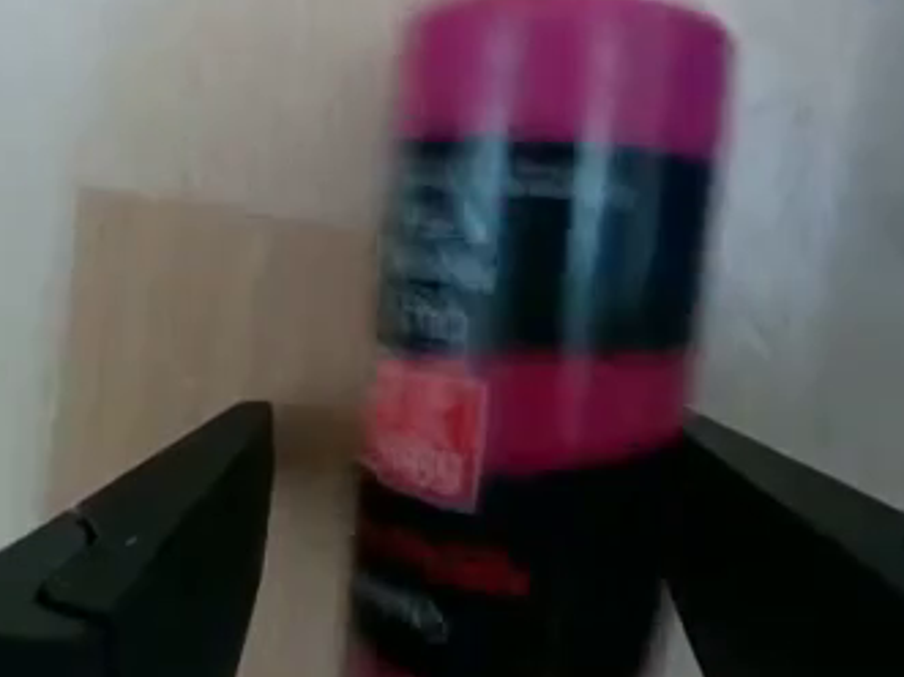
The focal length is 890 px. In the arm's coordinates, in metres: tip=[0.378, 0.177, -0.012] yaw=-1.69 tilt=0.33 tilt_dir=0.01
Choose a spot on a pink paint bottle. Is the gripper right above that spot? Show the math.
Pink paint bottle: at (561, 80)
Where the gripper would land: (464, 440)
Gap right in the picture ~ 0.007 m
Gap up in the picture ~ 0.037 m
Picture right, in the arm's axes = (cos(yaw), sin(yaw)) = (cos(-1.69), sin(-1.69)) = (-0.119, -0.993)
Picture up, in the arm's axes = (-sin(yaw), cos(yaw)) = (0.993, -0.119)
Move = gap right * picture right + gap up * picture up = 0.007 * (-0.119, -0.993) + 0.037 * (0.993, -0.119) = (0.036, -0.011) m
New position = tip + move = (0.378, 0.177) + (0.036, -0.011) = (0.414, 0.166) m
Length of the move = sqrt(0.036**2 + (-0.011)**2) = 0.038 m
Lined up (within 0.02 m)? 0.038 >= 0.02, so no
